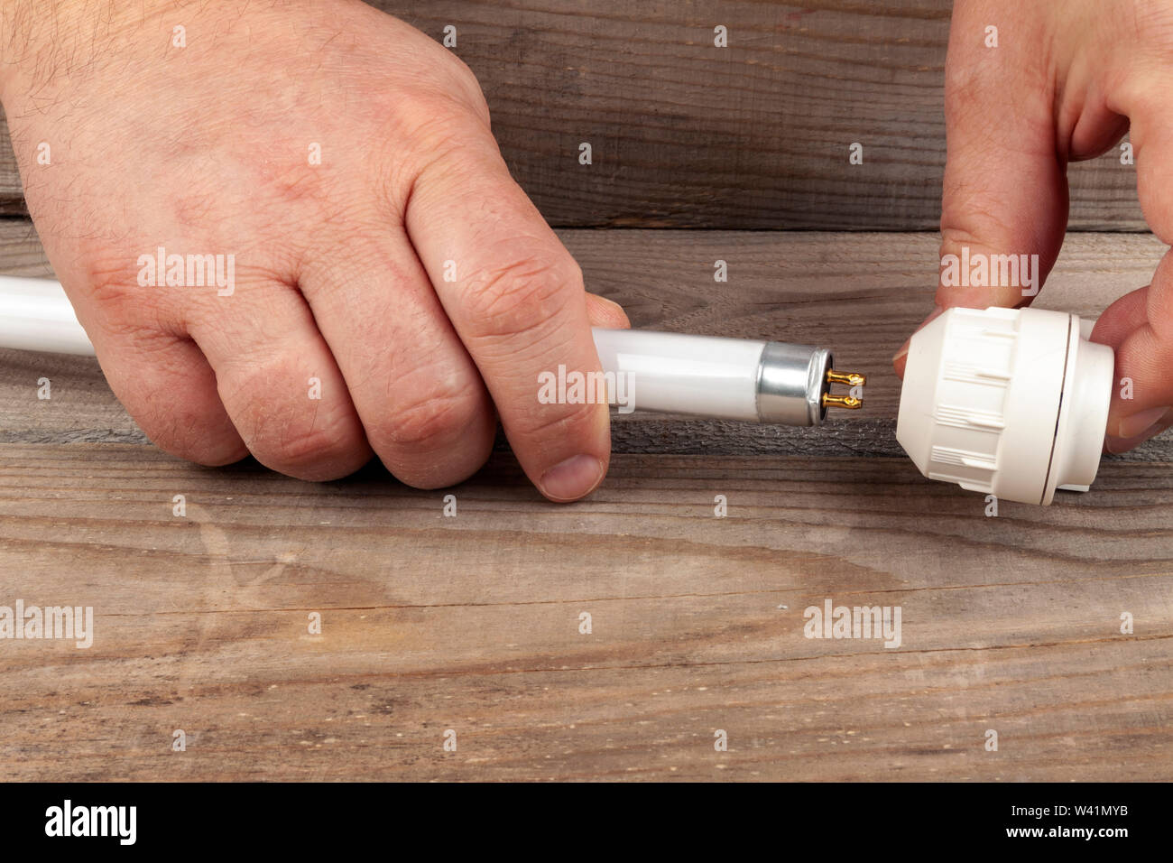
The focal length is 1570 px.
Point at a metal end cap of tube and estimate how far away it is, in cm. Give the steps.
Location: (792, 383)
Endpoints: (786, 424), (798, 346)
Size in the image = √((798 − 786)² + (424 − 346)²) = 79 px
True size ≈ 1.6 cm
Depth = focal length × true size ÷ size in the image = 1570 × 1.6 ÷ 79 = 31.8 cm
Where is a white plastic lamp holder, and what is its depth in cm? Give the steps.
Location: (1007, 402)
Endpoints: (901, 393), (1107, 409)
Size in the image = √((1107 − 901)² + (409 − 393)²) = 207 px
True size ≈ 4.0 cm
Depth = focal length × true size ÷ size in the image = 1570 × 4.0 ÷ 207 = 30.3 cm
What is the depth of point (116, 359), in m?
0.34
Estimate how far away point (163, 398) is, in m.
0.34
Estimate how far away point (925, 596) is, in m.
0.30
